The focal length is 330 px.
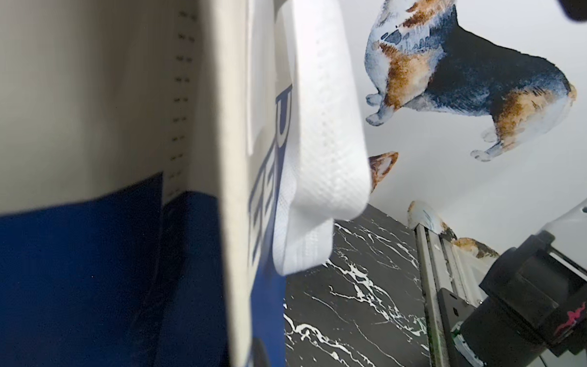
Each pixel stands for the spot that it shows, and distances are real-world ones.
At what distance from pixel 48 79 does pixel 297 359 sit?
0.986 feet

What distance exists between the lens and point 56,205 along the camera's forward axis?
59mm

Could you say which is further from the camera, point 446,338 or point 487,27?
point 487,27

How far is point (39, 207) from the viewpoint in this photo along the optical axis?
56 mm

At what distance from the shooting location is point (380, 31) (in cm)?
62.5

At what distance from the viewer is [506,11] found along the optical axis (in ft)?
1.864

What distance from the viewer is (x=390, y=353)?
1.203 ft

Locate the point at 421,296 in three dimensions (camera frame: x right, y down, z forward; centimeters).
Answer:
(17.1, 14.4, 49.0)

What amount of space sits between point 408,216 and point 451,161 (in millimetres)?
130

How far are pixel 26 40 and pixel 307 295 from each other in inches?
14.10

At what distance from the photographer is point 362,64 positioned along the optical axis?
2.135ft

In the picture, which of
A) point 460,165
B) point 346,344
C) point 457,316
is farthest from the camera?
point 460,165

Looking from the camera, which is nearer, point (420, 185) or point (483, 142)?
point (483, 142)

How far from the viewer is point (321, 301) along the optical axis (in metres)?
0.376

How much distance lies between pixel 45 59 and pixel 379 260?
20.04 inches

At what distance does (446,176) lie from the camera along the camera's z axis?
0.677 metres

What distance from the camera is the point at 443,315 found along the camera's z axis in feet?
1.540

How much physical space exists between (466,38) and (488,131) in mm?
157

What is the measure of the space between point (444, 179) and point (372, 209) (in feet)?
0.484

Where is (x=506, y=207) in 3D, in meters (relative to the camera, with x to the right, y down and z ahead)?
(0.381, 0.039, 0.664)

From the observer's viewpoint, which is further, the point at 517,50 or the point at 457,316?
the point at 517,50

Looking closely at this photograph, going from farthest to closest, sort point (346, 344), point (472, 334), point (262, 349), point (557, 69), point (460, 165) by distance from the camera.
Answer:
point (460, 165)
point (557, 69)
point (472, 334)
point (346, 344)
point (262, 349)

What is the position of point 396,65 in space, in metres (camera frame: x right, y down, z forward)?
(0.185, -0.206, 0.637)
